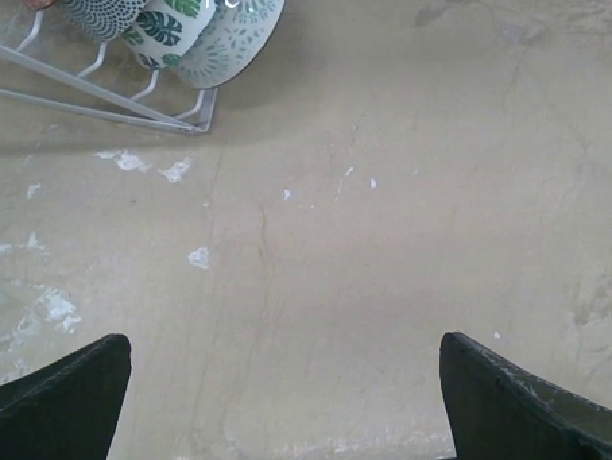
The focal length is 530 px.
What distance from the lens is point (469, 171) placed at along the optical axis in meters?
0.447

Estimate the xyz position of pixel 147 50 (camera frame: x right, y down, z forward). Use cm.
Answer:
(-9.7, -11.0, 32.8)

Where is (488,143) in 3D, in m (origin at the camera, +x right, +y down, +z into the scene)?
(0.157, -0.074, 0.452)

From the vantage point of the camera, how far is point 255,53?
13.36 inches

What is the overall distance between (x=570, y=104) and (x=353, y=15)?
8.20 inches

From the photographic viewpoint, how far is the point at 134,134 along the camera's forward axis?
0.411 metres

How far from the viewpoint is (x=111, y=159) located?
16.02 inches

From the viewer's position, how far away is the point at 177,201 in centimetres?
41.1

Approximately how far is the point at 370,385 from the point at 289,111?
231mm

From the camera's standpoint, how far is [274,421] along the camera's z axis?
40.5cm

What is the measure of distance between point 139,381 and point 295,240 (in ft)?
0.530

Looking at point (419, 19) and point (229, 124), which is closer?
point (229, 124)

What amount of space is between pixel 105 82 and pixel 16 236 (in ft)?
0.441

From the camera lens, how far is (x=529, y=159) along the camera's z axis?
17.95 inches

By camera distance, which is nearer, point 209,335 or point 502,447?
point 502,447

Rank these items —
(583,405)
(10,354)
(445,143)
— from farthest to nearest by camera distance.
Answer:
(445,143) → (10,354) → (583,405)

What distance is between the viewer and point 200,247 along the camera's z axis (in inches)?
16.14

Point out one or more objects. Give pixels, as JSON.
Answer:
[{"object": "dish rack", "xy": [37, 70]}]
